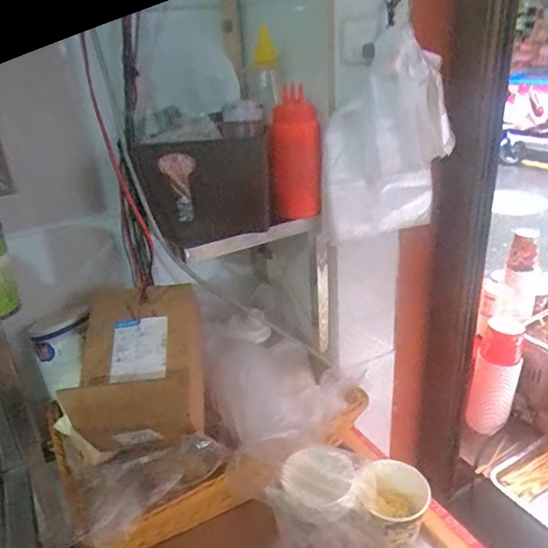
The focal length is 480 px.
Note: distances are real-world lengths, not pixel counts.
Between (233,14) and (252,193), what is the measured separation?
0.304m

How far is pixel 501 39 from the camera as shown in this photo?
67.0 cm

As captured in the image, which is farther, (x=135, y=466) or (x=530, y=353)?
(x=530, y=353)

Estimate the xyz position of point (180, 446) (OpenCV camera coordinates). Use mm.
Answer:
(-123, 226, 633)

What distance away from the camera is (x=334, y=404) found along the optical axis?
71.9 cm

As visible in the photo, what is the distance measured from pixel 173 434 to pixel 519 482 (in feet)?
2.942

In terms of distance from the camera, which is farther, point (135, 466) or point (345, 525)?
point (135, 466)

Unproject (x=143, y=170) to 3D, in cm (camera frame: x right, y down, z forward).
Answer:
(-18.0, -14.4, 67.1)

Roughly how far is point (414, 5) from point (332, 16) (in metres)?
0.136

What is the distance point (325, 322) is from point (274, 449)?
0.253 metres

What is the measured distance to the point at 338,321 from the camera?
805 millimetres

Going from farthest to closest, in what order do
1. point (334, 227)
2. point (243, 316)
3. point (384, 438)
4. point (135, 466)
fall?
point (384, 438) → point (243, 316) → point (334, 227) → point (135, 466)

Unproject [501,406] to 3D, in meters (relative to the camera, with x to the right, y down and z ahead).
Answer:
(0.594, 0.347, 1.263)

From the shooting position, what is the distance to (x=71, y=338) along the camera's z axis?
0.756 metres

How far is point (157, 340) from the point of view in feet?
2.190

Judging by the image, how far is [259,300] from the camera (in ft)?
2.959

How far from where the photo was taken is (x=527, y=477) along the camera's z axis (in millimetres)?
1129

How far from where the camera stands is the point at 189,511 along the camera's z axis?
62.5 centimetres

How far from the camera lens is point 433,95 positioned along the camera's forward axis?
651mm

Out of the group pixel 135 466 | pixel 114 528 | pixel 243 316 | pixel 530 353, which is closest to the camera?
pixel 114 528

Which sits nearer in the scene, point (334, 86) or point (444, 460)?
point (334, 86)

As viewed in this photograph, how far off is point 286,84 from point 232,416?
470 millimetres

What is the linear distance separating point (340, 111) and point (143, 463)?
1.710 feet
